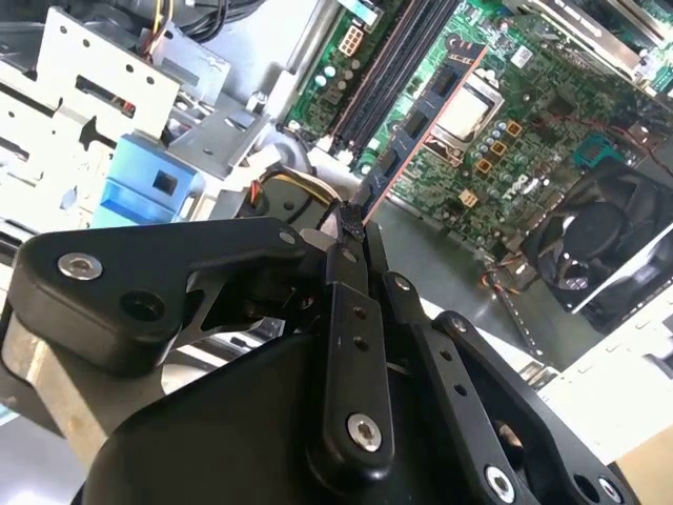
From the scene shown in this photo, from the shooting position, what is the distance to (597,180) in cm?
30.2

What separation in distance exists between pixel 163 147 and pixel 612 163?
0.300 metres

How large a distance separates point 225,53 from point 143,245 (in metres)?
0.305

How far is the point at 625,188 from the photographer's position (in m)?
0.276

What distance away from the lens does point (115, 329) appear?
6.3cm

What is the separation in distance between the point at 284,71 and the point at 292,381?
0.308 metres

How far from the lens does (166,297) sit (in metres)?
0.073

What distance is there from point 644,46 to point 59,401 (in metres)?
0.405

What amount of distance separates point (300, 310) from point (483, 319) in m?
0.212

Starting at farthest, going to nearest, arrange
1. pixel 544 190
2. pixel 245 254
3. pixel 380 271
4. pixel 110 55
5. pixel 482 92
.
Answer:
pixel 544 190
pixel 482 92
pixel 110 55
pixel 380 271
pixel 245 254

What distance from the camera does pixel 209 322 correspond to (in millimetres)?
100

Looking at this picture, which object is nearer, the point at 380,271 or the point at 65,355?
the point at 65,355

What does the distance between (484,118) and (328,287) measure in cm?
29.1

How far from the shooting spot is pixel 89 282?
0.068 meters

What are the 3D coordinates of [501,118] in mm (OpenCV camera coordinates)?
(137, -110, 341)

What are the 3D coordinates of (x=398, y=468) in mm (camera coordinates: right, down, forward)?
(10, 35, 67)

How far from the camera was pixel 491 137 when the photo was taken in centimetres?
34.8

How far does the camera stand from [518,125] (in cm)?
33.8

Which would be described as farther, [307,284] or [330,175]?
[330,175]

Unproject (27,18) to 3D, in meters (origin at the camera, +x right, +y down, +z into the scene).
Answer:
(-0.155, -0.118, 0.208)

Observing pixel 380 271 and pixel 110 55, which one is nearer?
pixel 380 271

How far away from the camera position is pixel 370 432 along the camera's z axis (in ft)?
0.208

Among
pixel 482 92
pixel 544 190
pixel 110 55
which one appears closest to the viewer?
pixel 110 55
